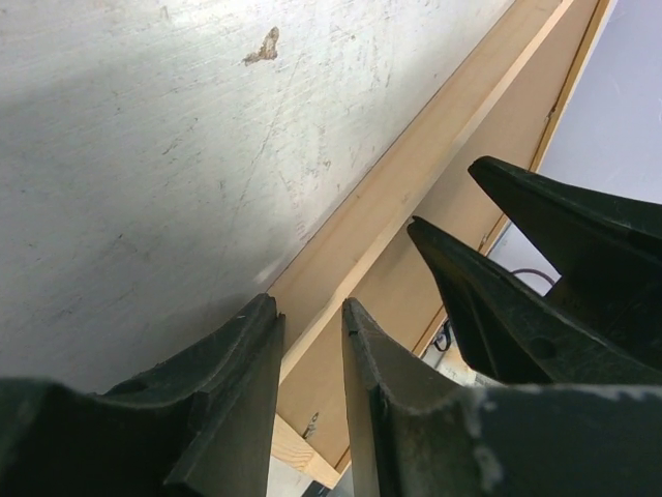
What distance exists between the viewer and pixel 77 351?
0.318 ft

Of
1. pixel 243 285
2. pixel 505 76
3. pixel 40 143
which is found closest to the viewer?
pixel 40 143

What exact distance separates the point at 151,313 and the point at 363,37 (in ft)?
0.318

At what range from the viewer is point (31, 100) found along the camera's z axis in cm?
6.5

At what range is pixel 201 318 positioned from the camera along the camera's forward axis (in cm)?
13.2

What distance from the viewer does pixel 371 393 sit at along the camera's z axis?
72 millimetres

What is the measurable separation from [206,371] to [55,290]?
0.033m

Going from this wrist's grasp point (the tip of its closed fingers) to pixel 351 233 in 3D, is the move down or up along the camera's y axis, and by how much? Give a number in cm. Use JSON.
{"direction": "up", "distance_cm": 2.4}

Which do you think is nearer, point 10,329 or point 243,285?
point 10,329

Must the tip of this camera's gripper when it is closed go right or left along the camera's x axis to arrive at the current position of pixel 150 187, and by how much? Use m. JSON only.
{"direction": "left", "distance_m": 0.030}

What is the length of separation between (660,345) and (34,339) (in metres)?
0.195

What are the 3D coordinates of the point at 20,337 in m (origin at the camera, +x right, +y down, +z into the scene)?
(-0.059, 0.017, 0.083)

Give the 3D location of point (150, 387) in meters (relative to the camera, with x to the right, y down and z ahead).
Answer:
(-0.029, 0.022, 0.071)

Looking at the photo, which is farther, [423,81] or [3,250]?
[423,81]

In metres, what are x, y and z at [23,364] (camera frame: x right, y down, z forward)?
(-0.061, 0.023, 0.086)

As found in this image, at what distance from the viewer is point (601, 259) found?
195 mm

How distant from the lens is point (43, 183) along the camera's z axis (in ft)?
0.239

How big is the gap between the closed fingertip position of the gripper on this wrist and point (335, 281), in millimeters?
15

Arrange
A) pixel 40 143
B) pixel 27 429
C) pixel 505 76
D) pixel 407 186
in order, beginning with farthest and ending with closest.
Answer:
pixel 505 76 → pixel 407 186 → pixel 40 143 → pixel 27 429

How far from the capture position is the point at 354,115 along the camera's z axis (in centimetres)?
14.9

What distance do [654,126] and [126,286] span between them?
31.05 inches

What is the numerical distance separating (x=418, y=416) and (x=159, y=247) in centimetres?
8.0

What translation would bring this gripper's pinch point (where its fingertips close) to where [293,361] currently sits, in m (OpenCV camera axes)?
(-0.005, 0.021, 0.006)

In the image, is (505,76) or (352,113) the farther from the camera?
(505,76)

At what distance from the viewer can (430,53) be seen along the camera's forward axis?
0.175 m

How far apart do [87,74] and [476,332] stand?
0.185 m

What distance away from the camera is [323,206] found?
0.533 ft
